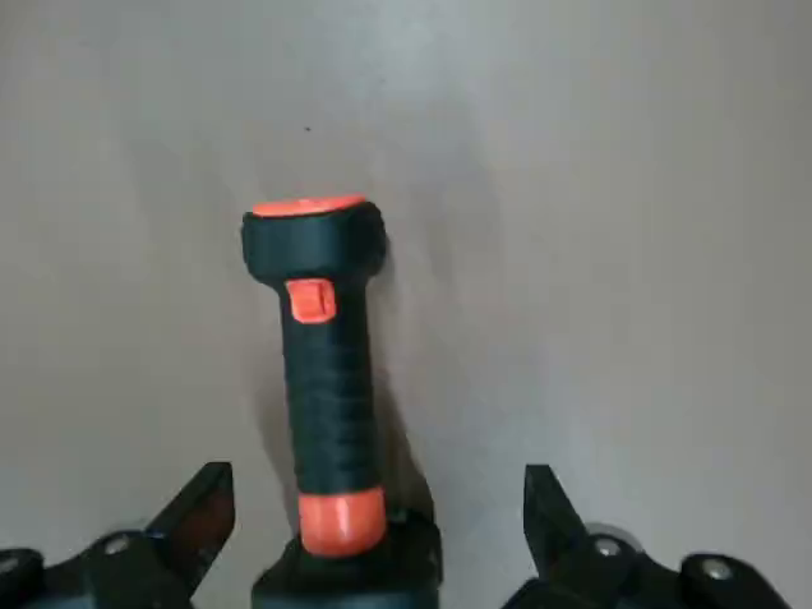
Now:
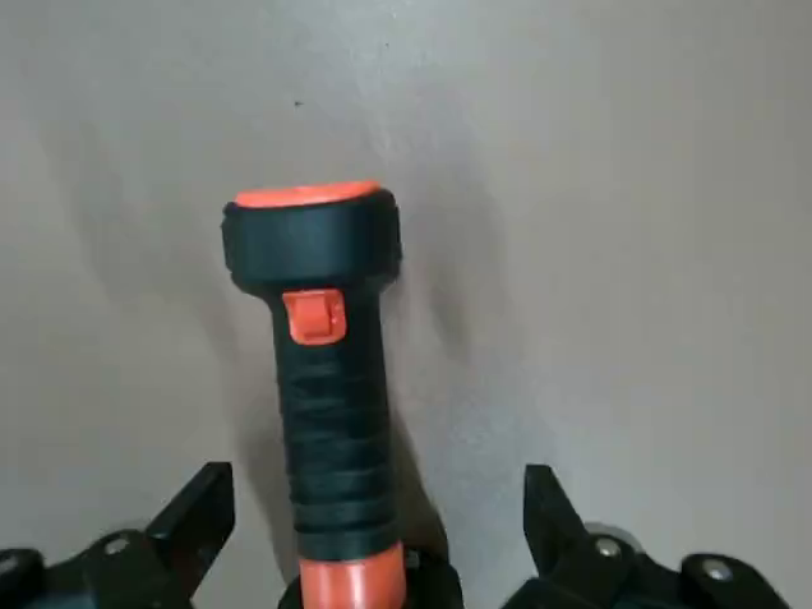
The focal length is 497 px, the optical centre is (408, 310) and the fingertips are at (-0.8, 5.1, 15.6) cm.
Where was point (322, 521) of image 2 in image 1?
[315, 466]
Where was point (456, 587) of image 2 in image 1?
[436, 541]
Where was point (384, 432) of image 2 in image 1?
[368, 395]
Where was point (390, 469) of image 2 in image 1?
[374, 429]
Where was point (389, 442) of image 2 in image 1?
[372, 405]
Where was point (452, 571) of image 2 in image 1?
[435, 529]
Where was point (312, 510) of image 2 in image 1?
[308, 455]
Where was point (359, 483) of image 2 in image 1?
[344, 436]
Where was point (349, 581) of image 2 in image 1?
[336, 511]
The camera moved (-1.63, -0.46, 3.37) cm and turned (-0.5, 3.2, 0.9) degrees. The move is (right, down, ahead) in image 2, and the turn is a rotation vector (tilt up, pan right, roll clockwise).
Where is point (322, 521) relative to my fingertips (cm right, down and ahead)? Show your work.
Match in image 1: (315, 466)
Lens distortion: small
Without the rotation = (315, 466) rotated by (0.5, -3.2, -0.9) degrees = (289, 465)
Parallax in y = 465 − 521 = -56 px
Pixels from centre = 465 − 310 = 155 px
Depth = (focal length × move down − pixels from centre × move ahead) / parallax = (497 × (-0.46) − 155 × 3.37) / (-56) = (-228.62 − 522.35) / (-56) = -750.97 / (-56) = 13.4 cm
Right of the camera = (x − centre x) × depth / focal length = (322 − 408) × 13.4 / 497 = -2.3 cm
Down from the camera = (y − centre y) × depth / focal length = (521 − 310) × 13.4 / 497 = 5.7 cm
From the fingertips = (right, down, depth) − fingertips = (-2.3, 5.7, 13.4) − (-0.8, 5.1, 15.6) = (-1.5, 0.6, -2.2) cm
Is that point where the fingertips would close? yes
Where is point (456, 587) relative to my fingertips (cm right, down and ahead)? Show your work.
Match in image 1: (436, 541)
Lens distortion: small
Without the rotation = (436, 541) rotated by (0.5, -3.2, -0.9) degrees = (412, 535)
Parallax in y = 535 − 587 = -52 px
Pixels from centre = 535 − 310 = 225 px
Depth = (focal length × move down − pixels from centre × move ahead) / parallax = (497 × (-0.46) − 225 × 3.37) / (-52) = (-228.62 − 758.25) / (-52) = -986.87 / (-52) = 19.0 cm
Right of the camera = (x − centre x) × depth / focal length = (456 − 408) × 19.0 / 497 = 1.8 cm
Down from the camera = (y − centre y) × depth / focal length = (587 − 310) × 19.0 / 497 = 10.6 cm
From the fingertips = (right, down, depth) − fingertips = (1.8, 10.6, 19.0) − (-0.8, 5.1, 15.6) = (2.6, 5.5, 3.4) cm
Is that point where the fingertips would close? no
